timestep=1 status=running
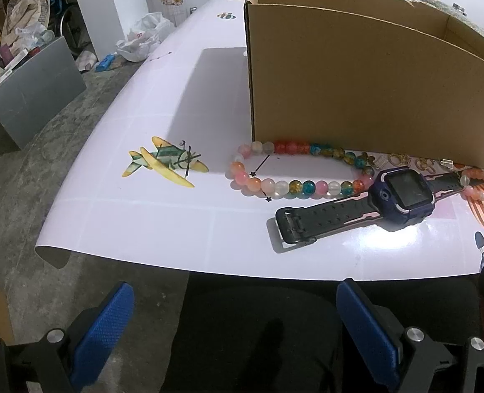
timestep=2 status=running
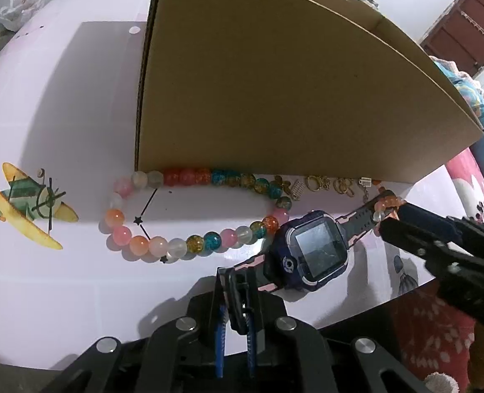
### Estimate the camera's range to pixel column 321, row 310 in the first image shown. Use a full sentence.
Relative to the camera, pixel column 321, row 310 in the first image shown sits at a depth of 14.0 cm.

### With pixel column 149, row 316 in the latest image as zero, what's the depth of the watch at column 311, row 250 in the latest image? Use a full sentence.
How much farther the watch at column 311, row 250 in the latest image is than pixel column 149, row 316 in the latest image from the camera: 3.0 cm.

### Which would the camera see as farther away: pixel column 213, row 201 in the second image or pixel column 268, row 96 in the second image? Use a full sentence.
Seen from the camera, of pixel column 213, row 201 in the second image and pixel column 268, row 96 in the second image the further one is pixel column 213, row 201 in the second image.

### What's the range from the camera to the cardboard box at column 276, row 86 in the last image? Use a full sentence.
The scene depth at the cardboard box at column 276, row 86 in the last image is 10.0 cm.

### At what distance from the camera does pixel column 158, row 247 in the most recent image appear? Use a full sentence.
The depth of pixel column 158, row 247 in the most recent image is 12.0 cm.

